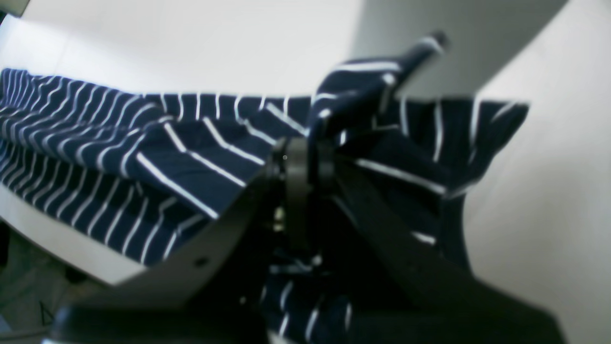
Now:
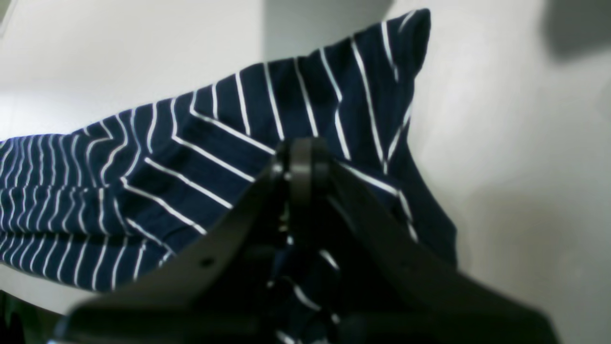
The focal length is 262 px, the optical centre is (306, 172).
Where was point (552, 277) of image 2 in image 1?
out of view
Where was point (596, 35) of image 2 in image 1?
out of view
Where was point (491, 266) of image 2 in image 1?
out of view
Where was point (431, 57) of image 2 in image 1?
[510, 154]
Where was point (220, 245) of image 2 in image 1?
on the gripper
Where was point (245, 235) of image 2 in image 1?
on the gripper
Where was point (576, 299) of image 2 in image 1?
out of view
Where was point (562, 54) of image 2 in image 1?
out of view
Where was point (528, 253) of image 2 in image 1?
out of view
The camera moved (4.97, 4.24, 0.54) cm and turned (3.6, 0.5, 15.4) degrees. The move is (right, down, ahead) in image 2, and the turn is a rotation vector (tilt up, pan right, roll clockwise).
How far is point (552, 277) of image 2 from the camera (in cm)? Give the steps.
Match in image 1: out of view, so can't triangulate
Depth by eye ≈ 14.7 cm
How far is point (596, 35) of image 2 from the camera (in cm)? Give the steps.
Match in image 1: out of view, so can't triangulate
Depth by eye ≈ 15.7 cm
